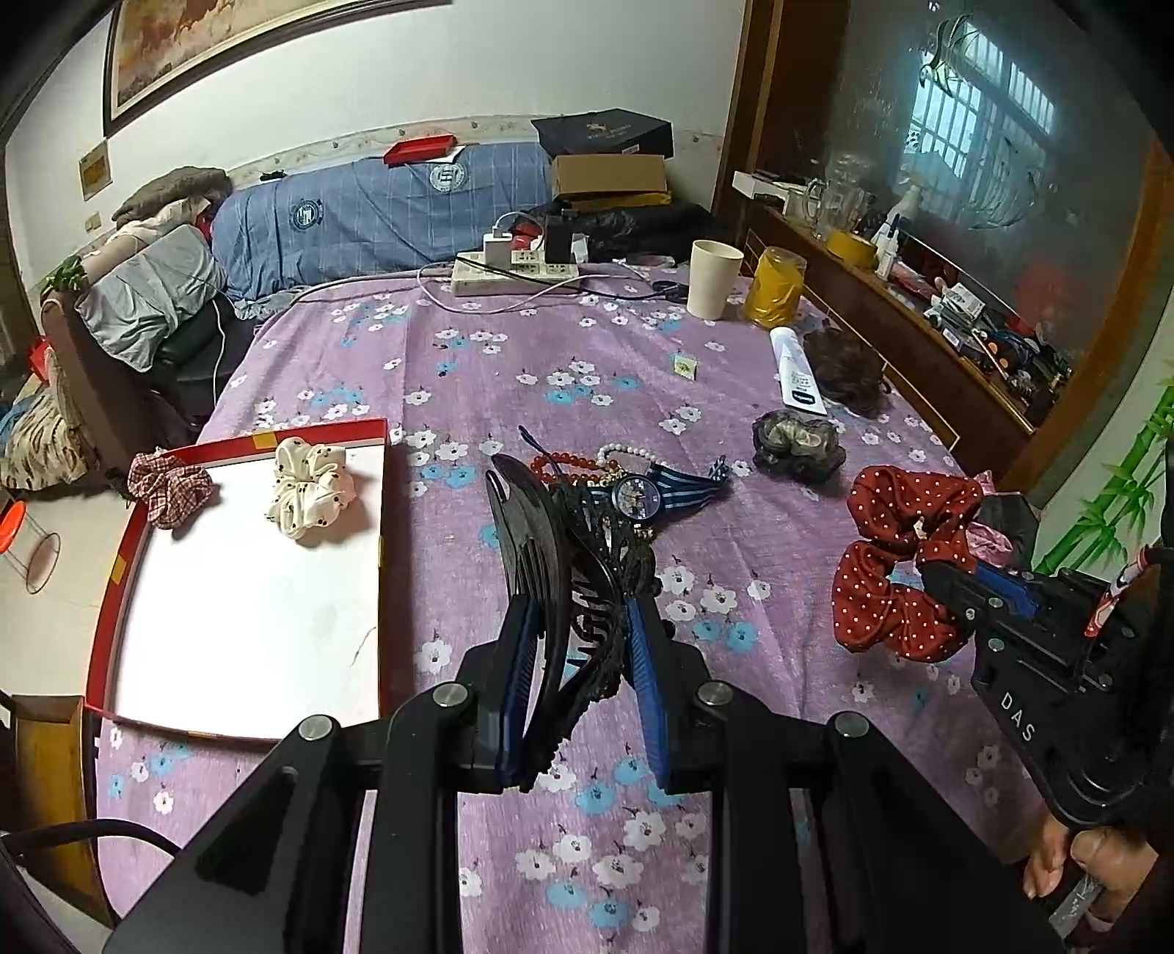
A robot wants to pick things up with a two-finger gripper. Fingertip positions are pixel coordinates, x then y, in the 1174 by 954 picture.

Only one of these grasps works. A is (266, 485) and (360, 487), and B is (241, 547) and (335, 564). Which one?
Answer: A

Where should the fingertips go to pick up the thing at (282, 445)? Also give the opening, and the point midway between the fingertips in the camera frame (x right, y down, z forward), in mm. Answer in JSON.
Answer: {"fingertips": [[268, 484], [358, 497]], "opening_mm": 90, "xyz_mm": [-216, -1, 309]}

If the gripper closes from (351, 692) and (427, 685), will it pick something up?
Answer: Yes

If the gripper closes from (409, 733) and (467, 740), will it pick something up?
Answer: No

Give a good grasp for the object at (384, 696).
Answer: [[369, 678], [407, 678]]

